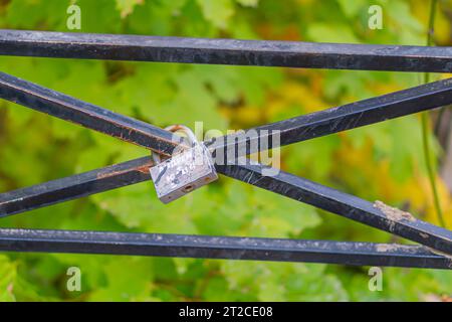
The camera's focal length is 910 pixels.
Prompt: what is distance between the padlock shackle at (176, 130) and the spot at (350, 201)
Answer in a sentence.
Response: They're about 15.6 cm apart.

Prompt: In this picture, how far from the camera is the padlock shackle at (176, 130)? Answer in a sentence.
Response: It's roughly 76.4 cm from the lens.

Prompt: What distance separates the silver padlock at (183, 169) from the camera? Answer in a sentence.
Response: It's 69.8 cm away.

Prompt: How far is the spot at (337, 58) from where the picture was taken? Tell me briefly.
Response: About 71.8 cm.

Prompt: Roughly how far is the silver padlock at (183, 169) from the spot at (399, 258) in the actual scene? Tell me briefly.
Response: Straight line: 21.2 cm.

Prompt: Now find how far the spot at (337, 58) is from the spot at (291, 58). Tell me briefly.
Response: Around 3.6 cm.

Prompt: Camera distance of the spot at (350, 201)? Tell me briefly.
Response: 74.1 cm.

